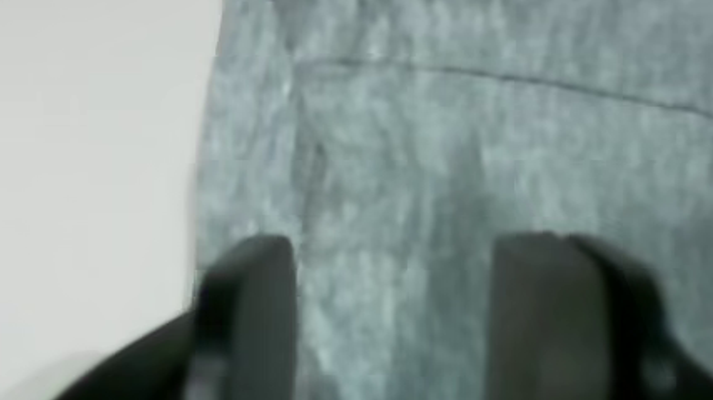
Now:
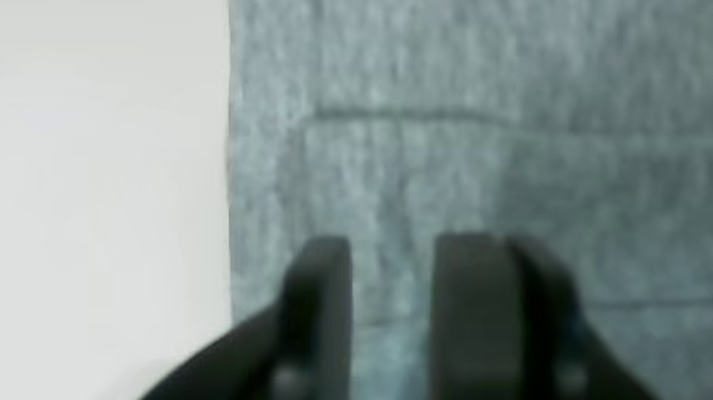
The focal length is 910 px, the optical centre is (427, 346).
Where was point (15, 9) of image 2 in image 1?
out of view
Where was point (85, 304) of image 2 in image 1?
out of view
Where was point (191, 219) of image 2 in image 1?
out of view
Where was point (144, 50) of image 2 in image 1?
out of view
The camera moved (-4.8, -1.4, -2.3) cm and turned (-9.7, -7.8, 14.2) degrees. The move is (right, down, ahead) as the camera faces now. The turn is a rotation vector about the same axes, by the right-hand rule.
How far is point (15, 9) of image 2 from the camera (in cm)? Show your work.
In image 1: out of view, so can't triangulate
Depth by eye ≈ 18.4 cm
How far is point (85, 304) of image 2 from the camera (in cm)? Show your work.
In image 1: out of view, so can't triangulate
Depth by eye ≈ 18.4 cm
